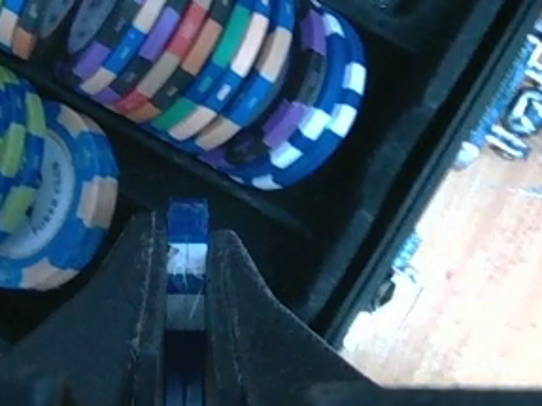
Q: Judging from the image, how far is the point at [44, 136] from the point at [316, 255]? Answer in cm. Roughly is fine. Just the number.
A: 6
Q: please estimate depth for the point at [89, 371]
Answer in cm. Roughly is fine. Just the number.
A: 8
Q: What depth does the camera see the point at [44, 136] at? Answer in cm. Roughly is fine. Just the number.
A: 16
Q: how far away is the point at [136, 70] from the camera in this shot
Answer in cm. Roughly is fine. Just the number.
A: 15
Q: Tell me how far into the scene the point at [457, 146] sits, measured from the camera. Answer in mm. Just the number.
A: 163
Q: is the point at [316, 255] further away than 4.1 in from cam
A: yes
